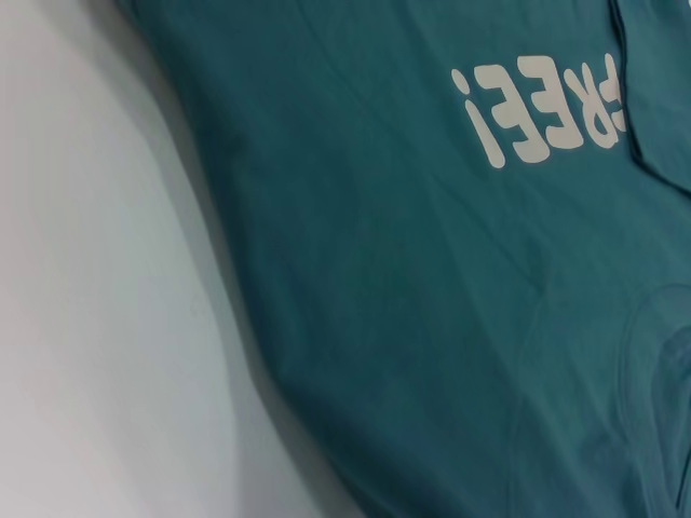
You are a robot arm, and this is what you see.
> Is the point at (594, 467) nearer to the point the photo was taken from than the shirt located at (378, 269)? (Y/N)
N.
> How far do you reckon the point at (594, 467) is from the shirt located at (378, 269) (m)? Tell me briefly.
The distance is about 0.127 m.
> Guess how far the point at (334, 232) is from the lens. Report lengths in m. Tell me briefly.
0.224 m, roughly.
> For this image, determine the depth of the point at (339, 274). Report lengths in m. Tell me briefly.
About 0.219 m.
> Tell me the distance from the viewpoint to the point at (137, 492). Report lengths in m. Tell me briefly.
I'd estimate 0.166 m.
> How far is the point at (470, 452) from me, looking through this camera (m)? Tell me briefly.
0.226 m, roughly.
